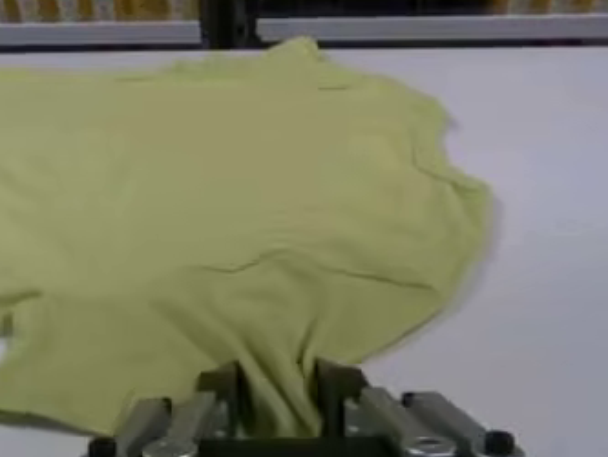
From the lens, the surface at (103, 353) is about twenty-four centimetres away.
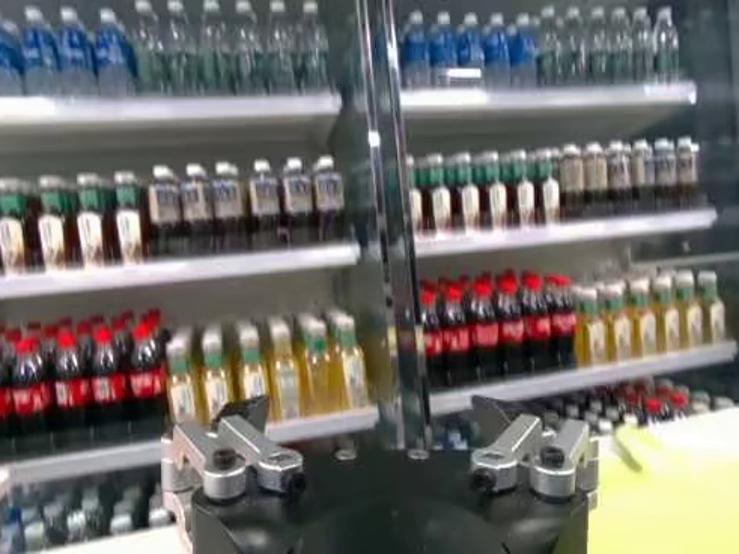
From the lens, the surface at (234, 146) is about ninety-nine centimetres away.
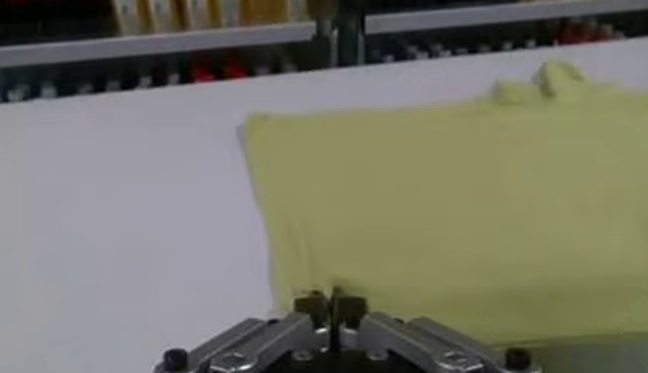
From the lens, the shirt at (532, 206) is about forty-two centimetres away.
